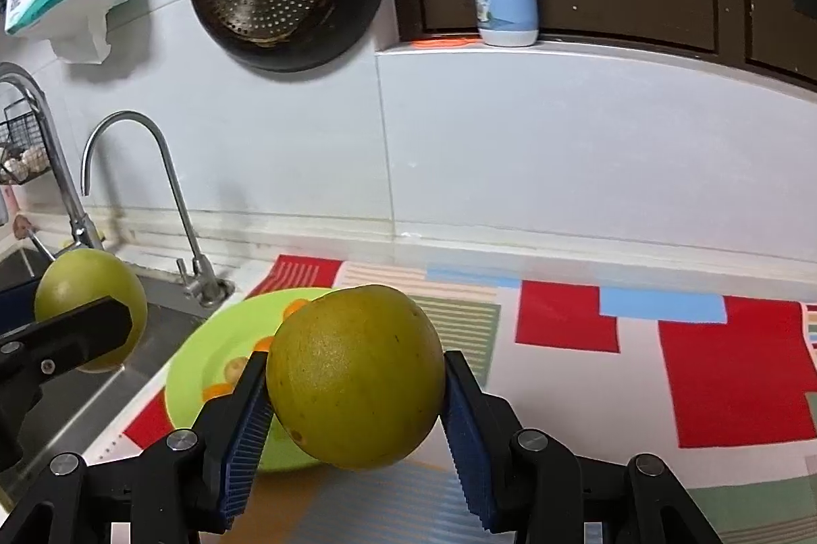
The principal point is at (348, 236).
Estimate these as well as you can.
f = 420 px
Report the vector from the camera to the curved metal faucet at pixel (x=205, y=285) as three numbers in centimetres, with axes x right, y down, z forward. -18.6, 4.5, 49.2
